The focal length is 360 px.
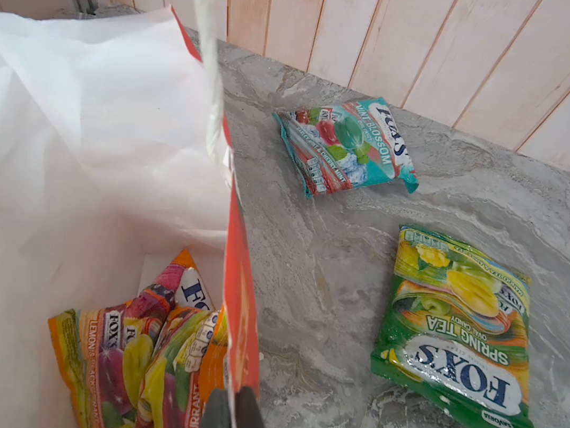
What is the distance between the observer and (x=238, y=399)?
84mm

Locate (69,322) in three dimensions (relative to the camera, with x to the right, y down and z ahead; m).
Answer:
(-0.167, 0.079, 0.255)

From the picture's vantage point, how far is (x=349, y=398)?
335mm

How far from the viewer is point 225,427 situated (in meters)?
0.077

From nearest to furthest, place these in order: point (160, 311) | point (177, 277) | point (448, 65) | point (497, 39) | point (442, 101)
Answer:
1. point (160, 311)
2. point (177, 277)
3. point (497, 39)
4. point (448, 65)
5. point (442, 101)

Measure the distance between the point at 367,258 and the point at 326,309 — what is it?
7.3 centimetres

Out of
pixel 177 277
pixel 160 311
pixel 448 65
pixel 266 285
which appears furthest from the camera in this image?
pixel 448 65

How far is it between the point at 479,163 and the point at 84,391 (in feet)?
1.617

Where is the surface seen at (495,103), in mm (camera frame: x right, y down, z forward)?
(248, -126, 474)

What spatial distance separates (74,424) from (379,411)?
0.829 ft

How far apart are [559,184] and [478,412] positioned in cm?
29.9

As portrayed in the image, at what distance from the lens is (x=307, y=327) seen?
359 mm

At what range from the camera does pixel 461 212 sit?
0.450 m

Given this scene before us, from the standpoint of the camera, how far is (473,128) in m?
0.507

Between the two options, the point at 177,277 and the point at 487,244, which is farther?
the point at 487,244

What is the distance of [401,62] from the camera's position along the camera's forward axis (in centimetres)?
47.9

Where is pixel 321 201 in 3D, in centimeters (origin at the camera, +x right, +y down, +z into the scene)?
(3.8, -1.5, 43.3)

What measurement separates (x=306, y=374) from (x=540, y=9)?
403 millimetres

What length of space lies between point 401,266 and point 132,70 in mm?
310

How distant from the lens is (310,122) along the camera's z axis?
45.5cm

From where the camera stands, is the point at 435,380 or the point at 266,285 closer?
the point at 435,380

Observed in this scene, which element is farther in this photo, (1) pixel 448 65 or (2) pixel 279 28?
(2) pixel 279 28

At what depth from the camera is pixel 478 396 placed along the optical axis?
326 millimetres
